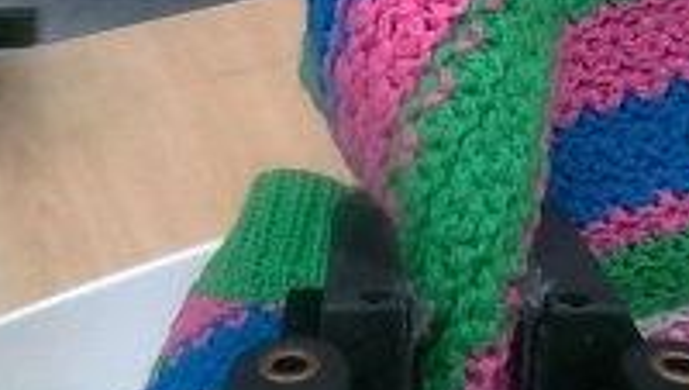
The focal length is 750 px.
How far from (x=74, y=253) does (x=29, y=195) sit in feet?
0.188

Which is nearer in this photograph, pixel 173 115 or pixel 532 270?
pixel 532 270

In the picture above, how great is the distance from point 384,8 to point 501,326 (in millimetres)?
39

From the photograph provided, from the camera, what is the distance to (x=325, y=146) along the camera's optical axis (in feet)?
1.671

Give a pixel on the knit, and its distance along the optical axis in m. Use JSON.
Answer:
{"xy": [535, 63], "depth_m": 0.090}

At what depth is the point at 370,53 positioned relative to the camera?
0.091 m

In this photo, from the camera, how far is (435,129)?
0.285 feet

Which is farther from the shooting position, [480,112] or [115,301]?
[115,301]

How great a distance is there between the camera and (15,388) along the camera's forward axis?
12.98 inches

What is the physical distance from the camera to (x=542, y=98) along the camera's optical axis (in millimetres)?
90

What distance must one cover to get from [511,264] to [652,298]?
5.4 cm

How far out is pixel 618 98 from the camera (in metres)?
0.118

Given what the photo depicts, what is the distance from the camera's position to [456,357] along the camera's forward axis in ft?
0.278

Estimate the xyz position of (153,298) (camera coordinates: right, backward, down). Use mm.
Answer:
(-85, -336, 46)

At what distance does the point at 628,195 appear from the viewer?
0.121 m

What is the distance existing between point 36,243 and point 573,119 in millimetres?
395

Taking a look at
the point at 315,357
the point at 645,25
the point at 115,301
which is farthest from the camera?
the point at 115,301

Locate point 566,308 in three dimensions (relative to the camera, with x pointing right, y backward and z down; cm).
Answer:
(2.4, -7.8, 1.2)
